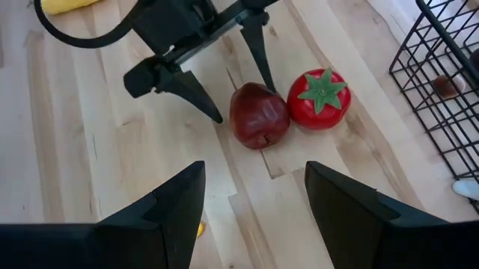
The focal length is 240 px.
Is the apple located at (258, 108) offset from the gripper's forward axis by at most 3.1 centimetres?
yep
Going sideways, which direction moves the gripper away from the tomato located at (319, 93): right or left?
left
